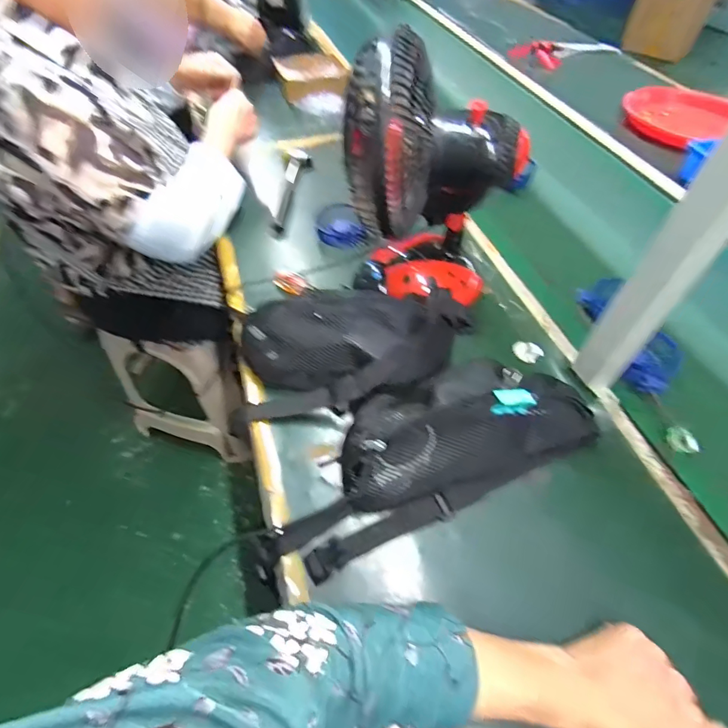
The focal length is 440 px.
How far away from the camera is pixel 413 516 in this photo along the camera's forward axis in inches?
18.11

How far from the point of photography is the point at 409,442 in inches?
18.33

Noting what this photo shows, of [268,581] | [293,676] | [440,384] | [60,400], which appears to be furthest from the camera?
[60,400]

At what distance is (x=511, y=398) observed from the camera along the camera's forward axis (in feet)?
1.467

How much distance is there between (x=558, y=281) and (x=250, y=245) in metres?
0.520

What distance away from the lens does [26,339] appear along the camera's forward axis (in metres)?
1.308

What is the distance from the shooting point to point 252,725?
213 mm

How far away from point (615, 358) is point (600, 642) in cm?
28.7

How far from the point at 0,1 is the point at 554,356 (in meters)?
0.823

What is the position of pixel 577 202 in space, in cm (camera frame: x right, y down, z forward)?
(44.2, -33.4, 91.2)

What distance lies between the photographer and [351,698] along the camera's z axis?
262 millimetres

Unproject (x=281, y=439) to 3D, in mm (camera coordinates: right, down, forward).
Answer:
(-100, 91, 528)

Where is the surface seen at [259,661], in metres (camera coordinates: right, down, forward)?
(-0.056, 0.160, 0.236)

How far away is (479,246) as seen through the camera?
2.312 feet

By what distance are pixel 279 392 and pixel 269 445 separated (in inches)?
2.70

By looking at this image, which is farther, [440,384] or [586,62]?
[586,62]

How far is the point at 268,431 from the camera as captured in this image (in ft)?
1.706

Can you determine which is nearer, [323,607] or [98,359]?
[323,607]

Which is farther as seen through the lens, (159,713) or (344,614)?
(344,614)

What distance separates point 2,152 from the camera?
550mm

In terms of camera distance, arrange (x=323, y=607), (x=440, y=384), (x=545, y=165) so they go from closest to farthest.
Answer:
(x=323, y=607) < (x=440, y=384) < (x=545, y=165)

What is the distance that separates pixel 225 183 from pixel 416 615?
0.689 m

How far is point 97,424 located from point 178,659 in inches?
50.34
